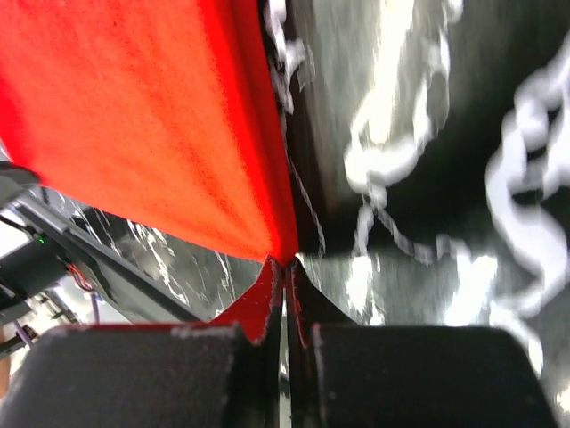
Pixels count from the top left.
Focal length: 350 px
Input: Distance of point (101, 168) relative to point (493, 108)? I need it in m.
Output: Roughly 0.201 m
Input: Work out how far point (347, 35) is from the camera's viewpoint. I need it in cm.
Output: Roughly 8.7 cm
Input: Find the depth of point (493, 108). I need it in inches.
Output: Roughly 3.0 in
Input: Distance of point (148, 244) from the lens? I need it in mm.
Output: Roughly 264 mm
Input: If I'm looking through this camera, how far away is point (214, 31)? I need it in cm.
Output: Roughly 9.9 cm
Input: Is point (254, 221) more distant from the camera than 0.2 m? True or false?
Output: False
